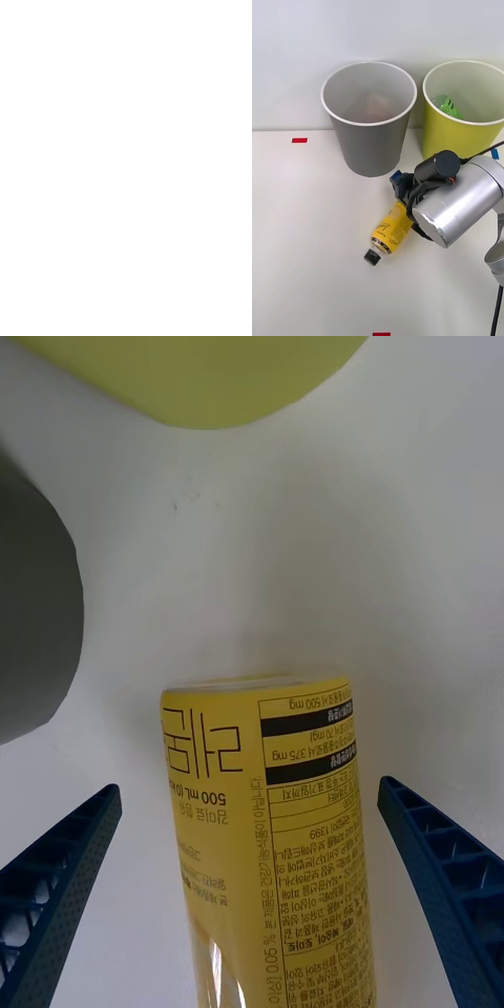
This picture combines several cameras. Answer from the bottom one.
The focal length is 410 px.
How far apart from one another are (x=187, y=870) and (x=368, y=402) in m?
0.173

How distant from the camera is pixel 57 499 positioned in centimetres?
21.2

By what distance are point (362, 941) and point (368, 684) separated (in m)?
0.086

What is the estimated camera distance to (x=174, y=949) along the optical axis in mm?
213

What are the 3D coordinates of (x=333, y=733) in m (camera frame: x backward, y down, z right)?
(-0.118, 0.017, 0.024)

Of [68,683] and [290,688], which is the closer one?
[290,688]

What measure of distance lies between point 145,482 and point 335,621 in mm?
110

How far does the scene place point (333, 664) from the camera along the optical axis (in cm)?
16.3

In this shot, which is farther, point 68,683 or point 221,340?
point 68,683

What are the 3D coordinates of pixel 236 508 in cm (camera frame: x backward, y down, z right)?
(-17.3, -6.9, -0.6)

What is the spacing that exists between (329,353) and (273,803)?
0.151m

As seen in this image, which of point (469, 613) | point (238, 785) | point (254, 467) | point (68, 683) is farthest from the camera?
point (68, 683)

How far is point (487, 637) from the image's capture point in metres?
0.141

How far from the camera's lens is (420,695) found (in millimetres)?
151

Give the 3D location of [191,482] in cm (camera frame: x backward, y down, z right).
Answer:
(-17.9, -8.3, -2.6)

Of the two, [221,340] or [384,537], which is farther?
[384,537]

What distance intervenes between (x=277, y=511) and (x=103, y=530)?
0.091 m

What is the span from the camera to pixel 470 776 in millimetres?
148

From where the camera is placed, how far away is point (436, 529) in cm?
14.3

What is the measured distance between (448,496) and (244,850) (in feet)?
0.437

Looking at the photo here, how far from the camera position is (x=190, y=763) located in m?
0.119

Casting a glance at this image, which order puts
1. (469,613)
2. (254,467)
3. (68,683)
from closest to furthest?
(469,613)
(254,467)
(68,683)

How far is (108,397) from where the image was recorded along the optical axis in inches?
7.55
